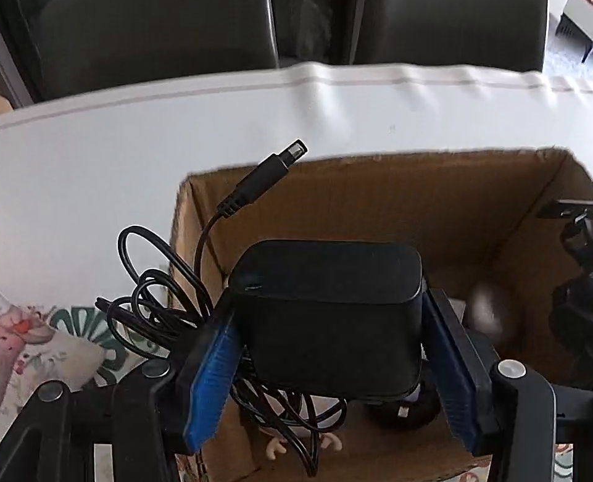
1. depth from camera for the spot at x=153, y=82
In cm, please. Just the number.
48.4
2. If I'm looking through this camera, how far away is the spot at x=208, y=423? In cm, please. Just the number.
7.8
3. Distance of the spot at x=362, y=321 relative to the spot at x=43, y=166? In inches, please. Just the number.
17.7
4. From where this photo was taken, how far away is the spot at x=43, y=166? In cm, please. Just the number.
38.4
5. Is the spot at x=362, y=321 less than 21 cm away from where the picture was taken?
Yes.
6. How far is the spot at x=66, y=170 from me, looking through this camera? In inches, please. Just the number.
14.9
